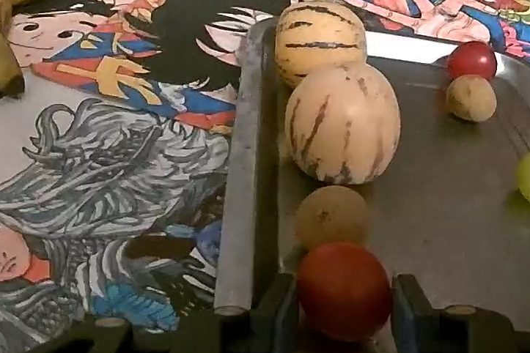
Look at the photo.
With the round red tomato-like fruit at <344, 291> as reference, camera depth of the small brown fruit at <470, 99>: farther.
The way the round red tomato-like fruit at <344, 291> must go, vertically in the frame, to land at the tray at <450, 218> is up.
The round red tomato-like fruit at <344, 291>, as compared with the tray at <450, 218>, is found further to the left in the image.
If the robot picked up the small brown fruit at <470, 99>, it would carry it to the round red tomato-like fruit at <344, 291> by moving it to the left in the frame.
